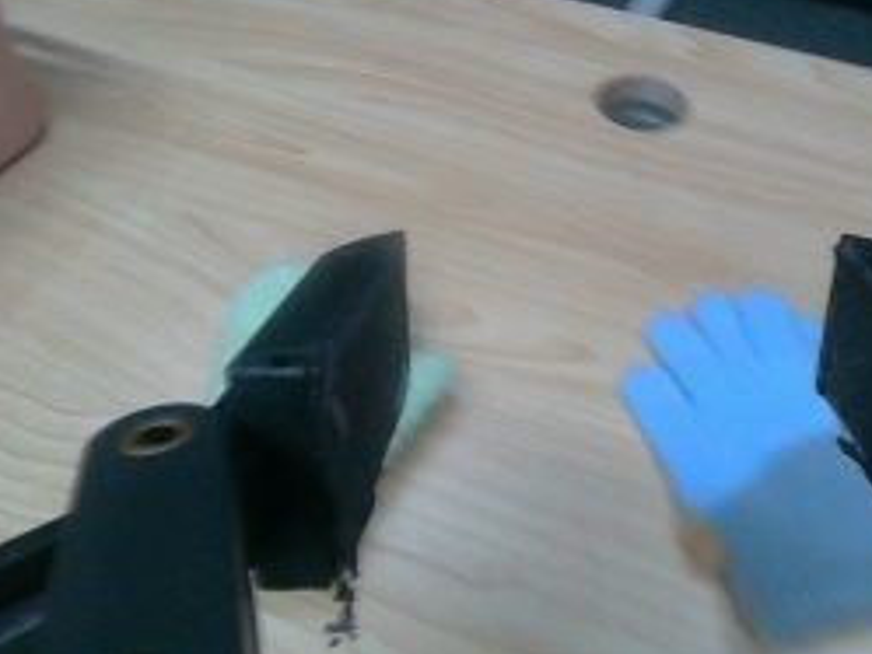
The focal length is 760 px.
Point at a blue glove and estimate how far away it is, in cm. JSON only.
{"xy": [737, 421], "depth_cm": 26.8}
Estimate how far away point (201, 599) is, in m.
0.05
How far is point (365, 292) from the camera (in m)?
0.08
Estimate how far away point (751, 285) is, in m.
0.32
